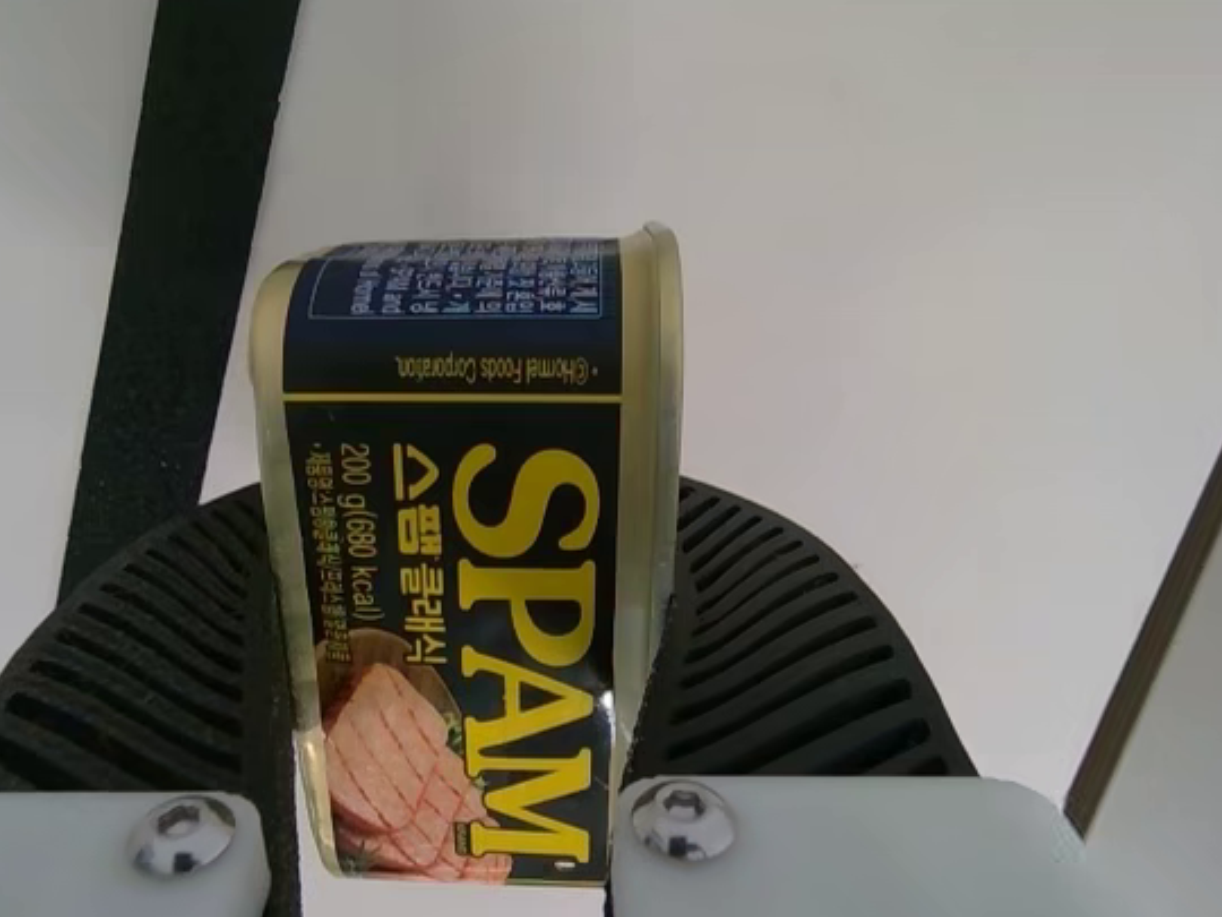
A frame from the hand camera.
[request] To pick up the can, how wide is it across?
[reply] 4.5 cm
[request] How long does the can measure from end to end?
[reply] 7.9 cm
[request] Of the two, the can and the black strip, which is closest to the camera?
[reply] the can
